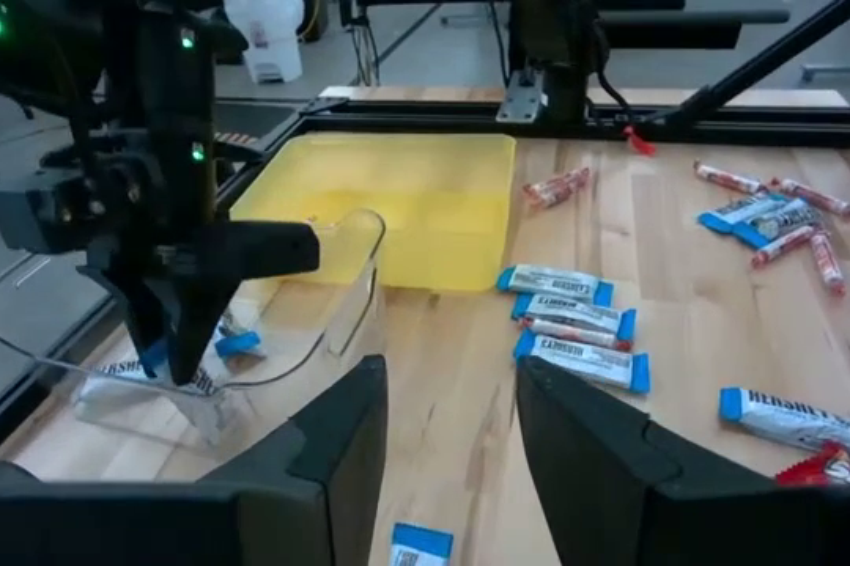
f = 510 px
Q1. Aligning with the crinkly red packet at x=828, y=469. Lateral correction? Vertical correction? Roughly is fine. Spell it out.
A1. right two hundred thirty millimetres, down one hundred forty-one millimetres

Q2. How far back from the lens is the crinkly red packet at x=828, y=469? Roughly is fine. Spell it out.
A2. two hundred eighty-eight millimetres

